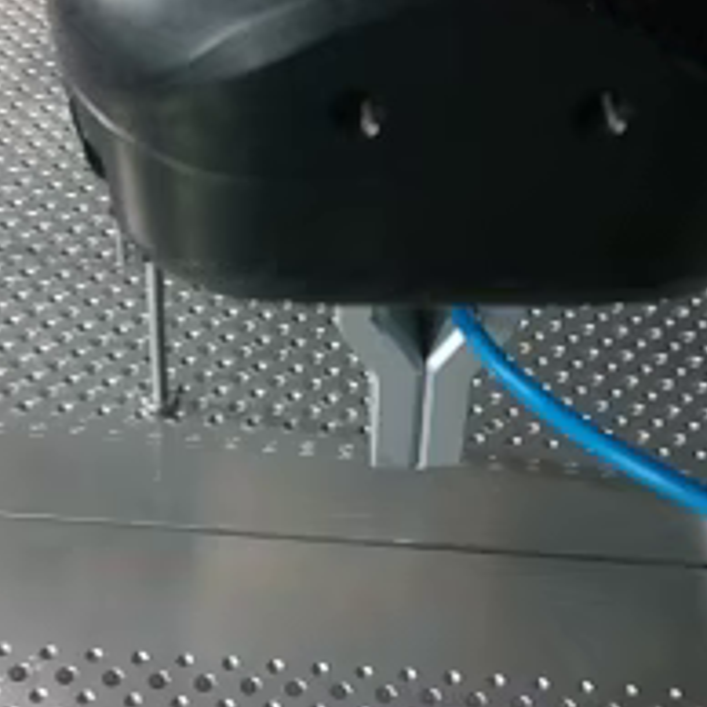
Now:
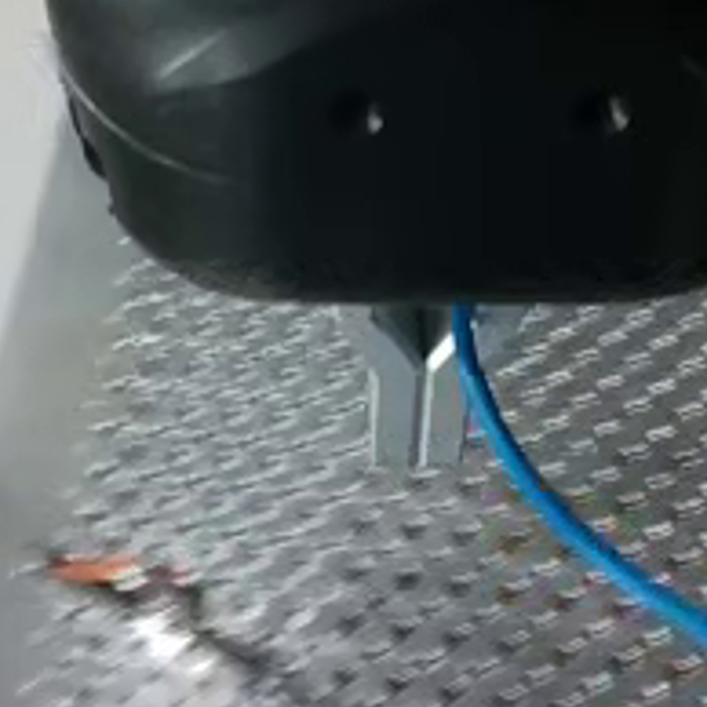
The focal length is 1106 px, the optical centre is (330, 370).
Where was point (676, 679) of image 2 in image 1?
out of view
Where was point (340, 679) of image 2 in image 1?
out of view
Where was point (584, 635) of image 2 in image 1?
out of view
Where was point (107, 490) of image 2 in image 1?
out of view
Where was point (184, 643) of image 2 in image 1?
out of view
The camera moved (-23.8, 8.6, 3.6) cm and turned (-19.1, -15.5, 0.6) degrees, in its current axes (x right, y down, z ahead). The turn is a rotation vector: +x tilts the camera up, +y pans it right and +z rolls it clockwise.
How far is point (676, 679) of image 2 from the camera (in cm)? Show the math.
Match in image 1: out of view, so can't triangulate
Depth by eye ≈ 39.6 cm
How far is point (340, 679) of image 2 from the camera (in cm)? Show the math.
Match in image 1: out of view, so can't triangulate
Depth by eye ≈ 41.3 cm
